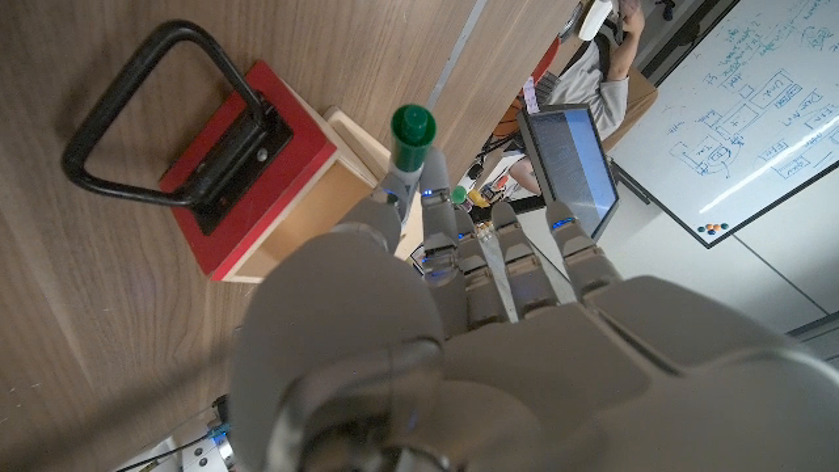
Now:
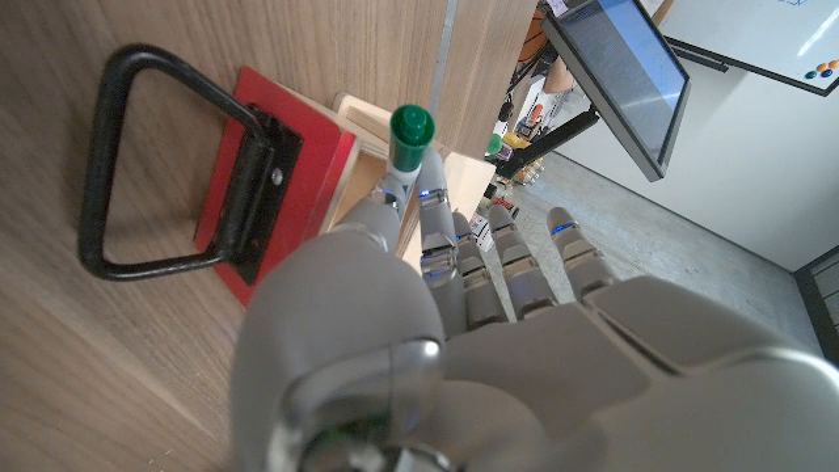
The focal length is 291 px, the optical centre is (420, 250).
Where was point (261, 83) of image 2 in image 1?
[271, 78]
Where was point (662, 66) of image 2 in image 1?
[601, 182]
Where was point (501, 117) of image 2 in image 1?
[470, 175]
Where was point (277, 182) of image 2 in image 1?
[260, 159]
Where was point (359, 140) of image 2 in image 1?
[339, 151]
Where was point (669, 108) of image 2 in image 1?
[598, 216]
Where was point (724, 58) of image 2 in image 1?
[648, 194]
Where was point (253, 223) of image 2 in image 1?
[227, 184]
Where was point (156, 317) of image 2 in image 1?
[92, 238]
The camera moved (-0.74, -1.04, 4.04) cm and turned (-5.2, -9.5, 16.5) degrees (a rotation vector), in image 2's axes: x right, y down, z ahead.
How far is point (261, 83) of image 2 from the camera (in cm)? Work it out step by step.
Same point in image 1: (271, 78)
Lens distortion: small, but non-square pixels can throw off triangulation
Depth ≈ 16.1 cm
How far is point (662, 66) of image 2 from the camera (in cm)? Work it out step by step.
Same point in image 1: (601, 182)
Lens distortion: small, but non-square pixels can throw off triangulation
Depth ≈ 83.4 cm
